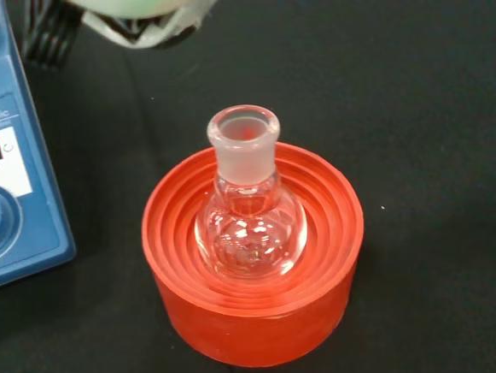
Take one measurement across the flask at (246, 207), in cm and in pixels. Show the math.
True size: about 7.3 cm
Edge pixels: (226, 109), (261, 278)
Apparent size = sqrt((261 - 226)^2 + (278 - 109)^2) = 173 px
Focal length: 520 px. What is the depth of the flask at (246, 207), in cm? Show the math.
Distance = focal length * true size / apparent size = 520 * 7.3 / 173 = 21.9 cm
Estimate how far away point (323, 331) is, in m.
0.228
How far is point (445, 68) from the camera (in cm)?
35.3
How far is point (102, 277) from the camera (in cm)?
26.6
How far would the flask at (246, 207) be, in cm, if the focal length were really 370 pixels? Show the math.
Distance = focal length * true size / apparent size = 370 * 7.3 / 173 = 15.6 cm
